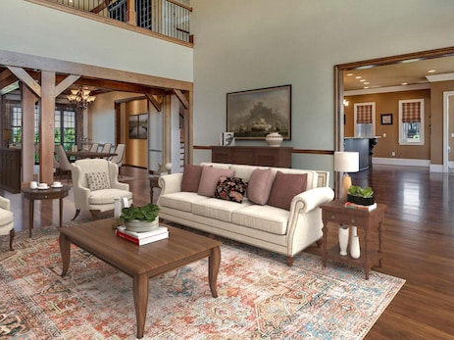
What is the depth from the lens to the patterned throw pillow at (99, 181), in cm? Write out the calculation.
Opposite edges: (86, 181), (109, 181)
True span across the line of sight: about 34.0 cm
Apparent span = 109 - 86 = 23 px
Focal length: about 320 px
Distance from the camera = focal length * true span / apparent span = 320 * 34.0 / 23 = 473.0 cm
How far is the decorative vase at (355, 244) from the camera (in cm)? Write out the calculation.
Opposite edges: (355, 226), (354, 259)
True span across the line of sight: about 29.8 cm
Apparent span = sqrt((355 - 354)^2 + (259 - 226)^2) = 33 px
Distance from the camera = focal length * true span / apparent span = 320 * 29.8 / 33 = 289.0 cm
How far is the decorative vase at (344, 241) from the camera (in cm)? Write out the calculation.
Opposite edges: (343, 226), (343, 256)
True span across the line of sight: about 27.4 cm
Apparent span = 256 - 226 = 30 px
Distance from the camera = focal length * true span / apparent span = 320 * 27.4 / 30 = 292.3 cm
